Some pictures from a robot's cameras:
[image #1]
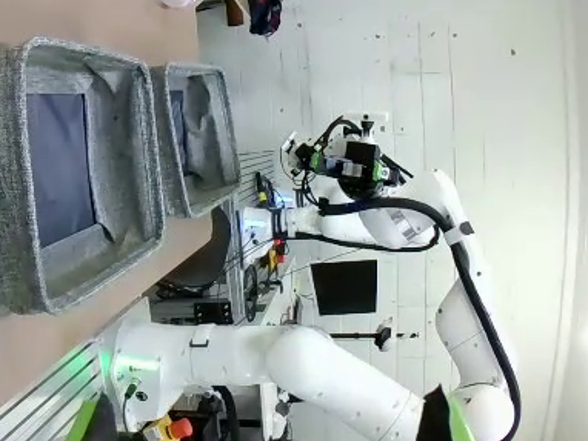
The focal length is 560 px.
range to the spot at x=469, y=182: 11.5 feet
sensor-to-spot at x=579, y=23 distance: 9.9 feet
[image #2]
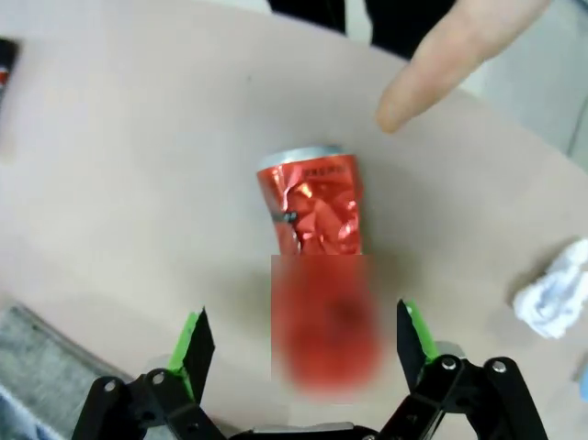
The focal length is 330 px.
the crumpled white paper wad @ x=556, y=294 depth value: 0.5 feet
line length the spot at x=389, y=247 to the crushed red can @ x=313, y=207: 0.2 feet
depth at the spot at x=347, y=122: 0.6 feet
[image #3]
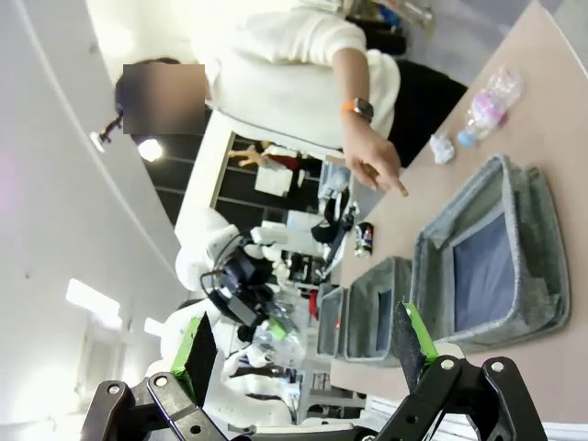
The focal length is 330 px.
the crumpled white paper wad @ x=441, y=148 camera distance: 2.1 feet
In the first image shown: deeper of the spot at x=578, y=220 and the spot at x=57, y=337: The spot at x=578, y=220
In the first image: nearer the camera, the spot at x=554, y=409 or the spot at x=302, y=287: The spot at x=302, y=287
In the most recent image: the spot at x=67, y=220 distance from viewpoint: 6.8 feet
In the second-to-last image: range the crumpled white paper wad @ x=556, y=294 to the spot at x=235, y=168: 0.7 feet
